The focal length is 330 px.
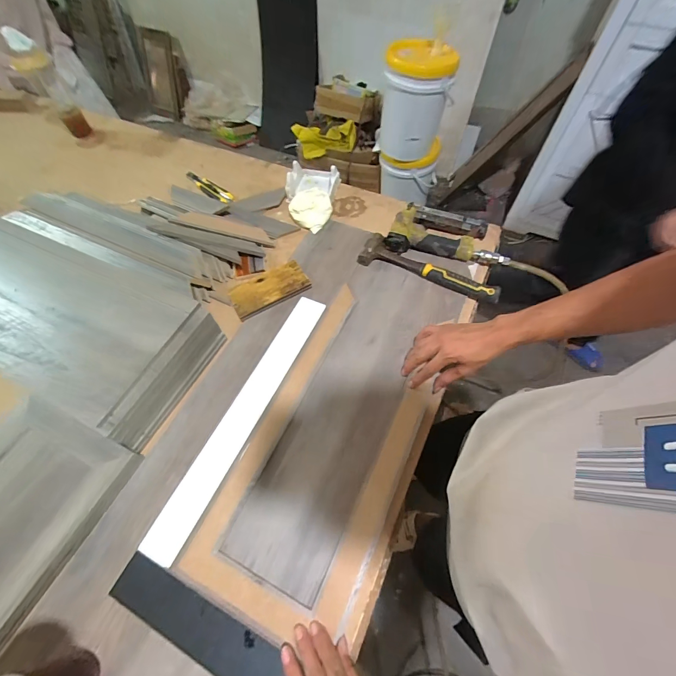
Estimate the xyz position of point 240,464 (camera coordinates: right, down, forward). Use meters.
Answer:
(-0.144, 0.186, 0.493)

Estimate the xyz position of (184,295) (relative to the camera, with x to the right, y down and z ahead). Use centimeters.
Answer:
(-25.8, -7.2, 56.0)

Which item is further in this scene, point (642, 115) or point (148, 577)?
point (642, 115)

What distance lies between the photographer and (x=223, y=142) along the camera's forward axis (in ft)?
7.802

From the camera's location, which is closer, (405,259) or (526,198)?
(405,259)

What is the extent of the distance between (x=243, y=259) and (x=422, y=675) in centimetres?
127.1

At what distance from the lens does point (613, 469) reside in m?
0.205

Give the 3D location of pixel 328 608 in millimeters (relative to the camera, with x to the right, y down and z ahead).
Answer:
(-11, 333, 411)

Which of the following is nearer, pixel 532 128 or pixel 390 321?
pixel 390 321

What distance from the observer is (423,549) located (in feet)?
2.235

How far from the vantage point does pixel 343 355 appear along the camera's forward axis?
0.579m

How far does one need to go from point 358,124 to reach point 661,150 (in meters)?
1.481

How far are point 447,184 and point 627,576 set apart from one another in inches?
89.01

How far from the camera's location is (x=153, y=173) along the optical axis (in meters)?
0.882

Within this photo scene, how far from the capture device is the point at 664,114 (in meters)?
0.684

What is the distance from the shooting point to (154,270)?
0.623m

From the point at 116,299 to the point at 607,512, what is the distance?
678 millimetres

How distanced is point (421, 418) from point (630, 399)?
33.1 cm

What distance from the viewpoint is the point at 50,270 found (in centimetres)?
60.3

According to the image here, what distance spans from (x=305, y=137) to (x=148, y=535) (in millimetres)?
1985

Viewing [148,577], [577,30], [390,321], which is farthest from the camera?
[577,30]

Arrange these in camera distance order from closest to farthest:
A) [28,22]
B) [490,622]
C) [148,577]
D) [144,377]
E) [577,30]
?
[490,622]
[148,577]
[144,377]
[28,22]
[577,30]

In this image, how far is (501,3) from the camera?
158.4cm
